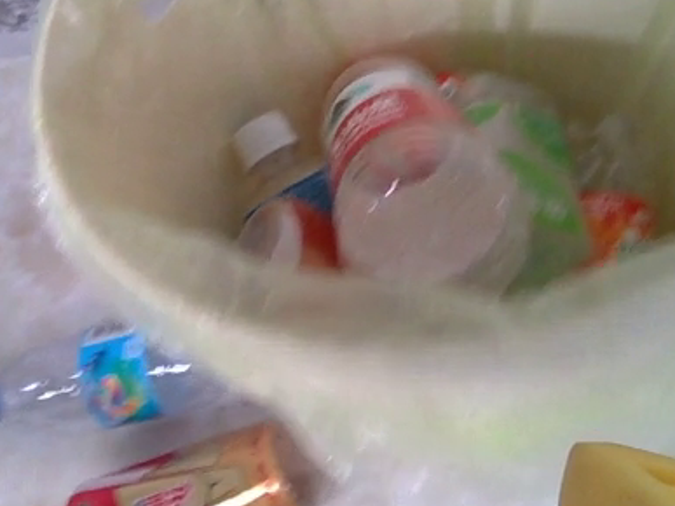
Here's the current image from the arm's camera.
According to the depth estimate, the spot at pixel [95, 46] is 25 cm from the camera.
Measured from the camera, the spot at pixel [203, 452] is 41 cm away.
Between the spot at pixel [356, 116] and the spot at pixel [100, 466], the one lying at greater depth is the spot at pixel [100, 466].
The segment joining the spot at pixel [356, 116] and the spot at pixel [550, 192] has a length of 10 cm.
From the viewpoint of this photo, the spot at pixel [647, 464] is 9 cm away.
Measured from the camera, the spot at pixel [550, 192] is 31 cm away.
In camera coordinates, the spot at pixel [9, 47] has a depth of 69 cm.
